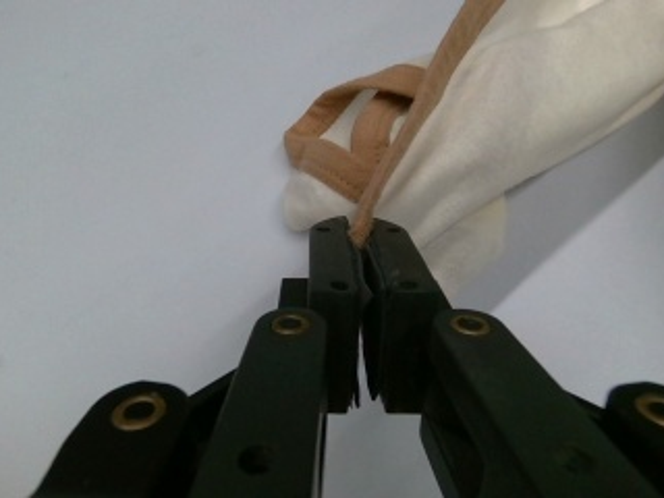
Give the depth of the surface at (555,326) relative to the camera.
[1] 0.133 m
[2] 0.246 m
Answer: [1]
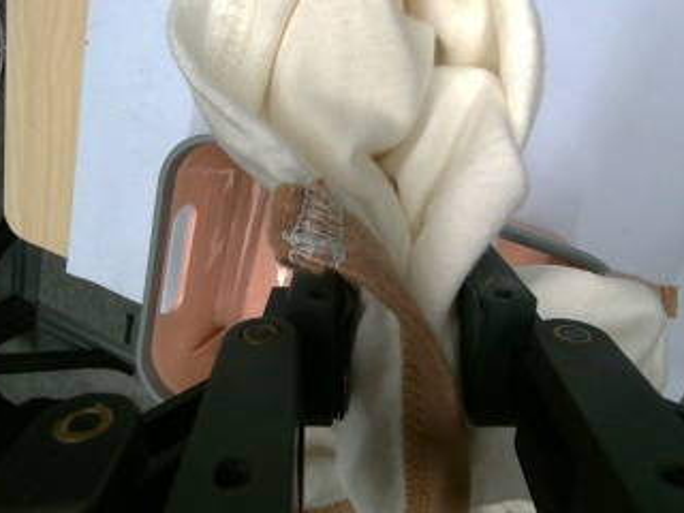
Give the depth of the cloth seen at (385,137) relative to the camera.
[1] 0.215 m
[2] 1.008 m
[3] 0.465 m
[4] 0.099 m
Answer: [4]
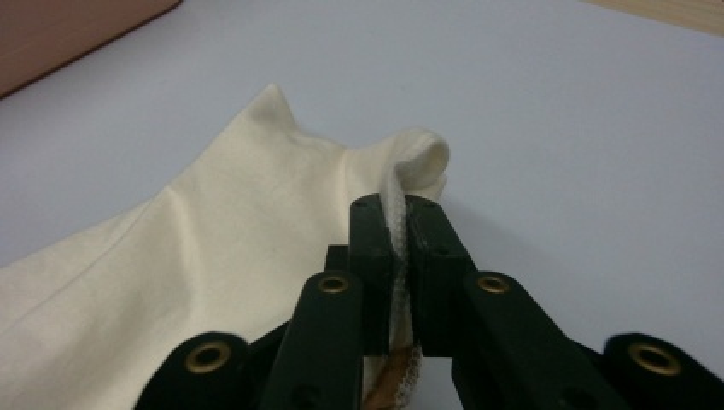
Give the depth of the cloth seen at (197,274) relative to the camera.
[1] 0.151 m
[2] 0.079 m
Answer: [1]
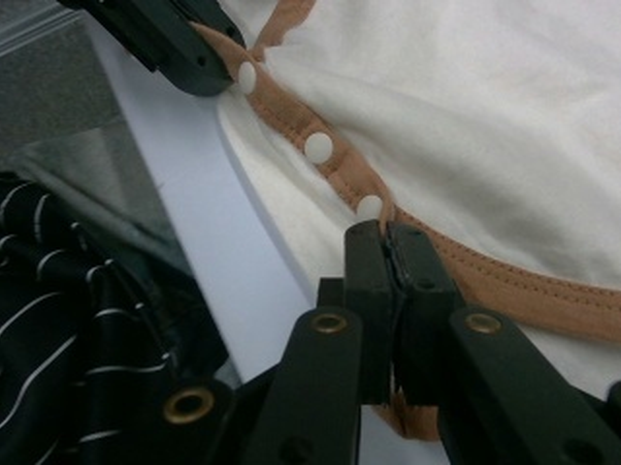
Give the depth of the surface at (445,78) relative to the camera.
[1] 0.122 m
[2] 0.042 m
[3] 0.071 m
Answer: [1]
